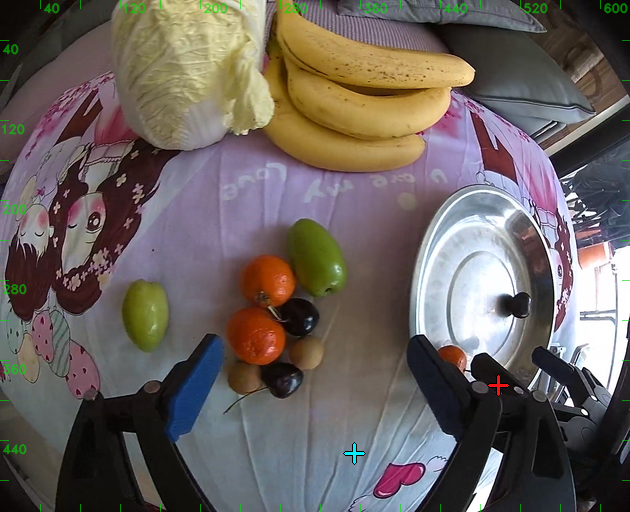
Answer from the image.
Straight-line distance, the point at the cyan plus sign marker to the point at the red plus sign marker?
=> Approximately 132mm
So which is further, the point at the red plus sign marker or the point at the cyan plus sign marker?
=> The point at the cyan plus sign marker
